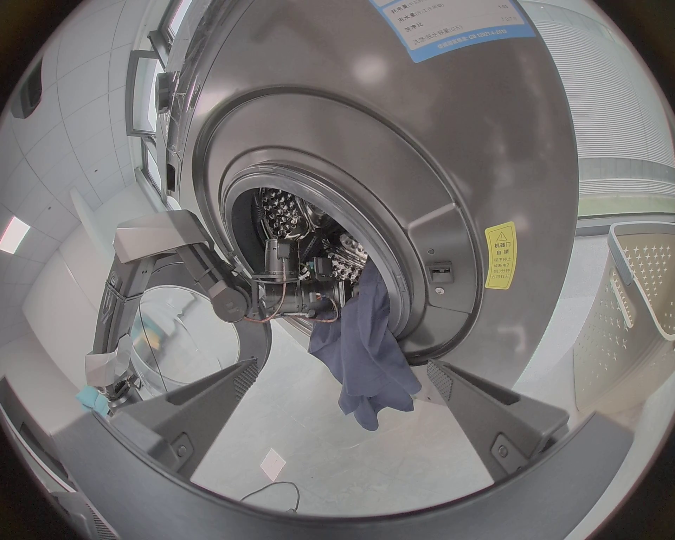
The point at (x=293, y=328) is how far from the camera, in centimetres? 48.0 cm from the camera.
I'm trying to figure out how much farther back the point at (x=201, y=184) is than the point at (x=470, y=223). Any idea, in centimetres? Depth difference is 13.5 cm.
depth of the point at (x=202, y=277)
Use centimetres. It's about 21.8 cm away.
Determine the distance from the point at (x=432, y=293) to the point at (x=362, y=219). Use centimetres. I get 9.2 cm.
Is the point at (x=432, y=293) less than 7 cm from the camera? Return a boolean. false
Need depth of the point at (x=324, y=410) from the camera. Use centimetres. About 51.4 cm from the camera.
